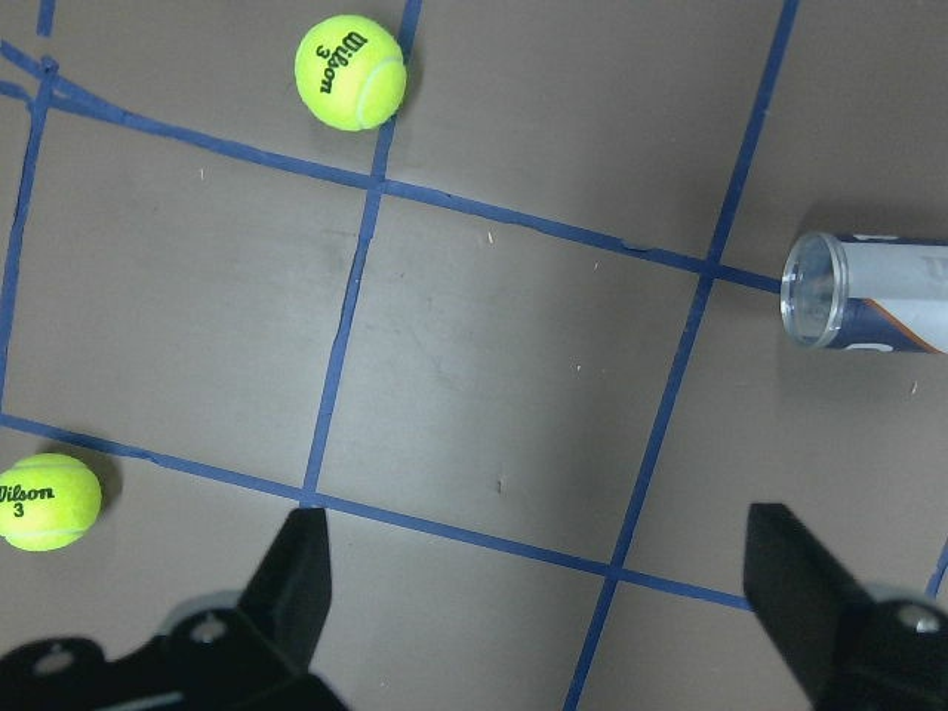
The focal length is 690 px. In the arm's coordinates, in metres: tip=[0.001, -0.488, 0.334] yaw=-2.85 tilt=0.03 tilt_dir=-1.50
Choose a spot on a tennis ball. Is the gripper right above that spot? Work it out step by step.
Tennis ball: at (350, 62)
Where the gripper would land: (509, 325)
Offset right in the image: about -0.090 m
Offset up in the image: about 0.163 m
Image right, in the arm's axes = (cos(yaw), sin(yaw)) = (cos(-2.85), sin(-2.85)) = (-0.958, -0.287)
Image up, in the arm's axes = (-sin(yaw), cos(yaw)) = (0.287, -0.958)
Move = offset right * image right + offset up * image up = -0.090 * (-0.958, -0.287) + 0.163 * (0.287, -0.958) = (0.133, -0.130) m
New position = tip + move = (0.001, -0.488) + (0.133, -0.130) = (0.134, -0.618) m
Length of the move = sqrt(0.133^2 + (-0.130)^2) = 0.186 m
Lined up (within 0.02 m)? 0.186 >= 0.02, so no
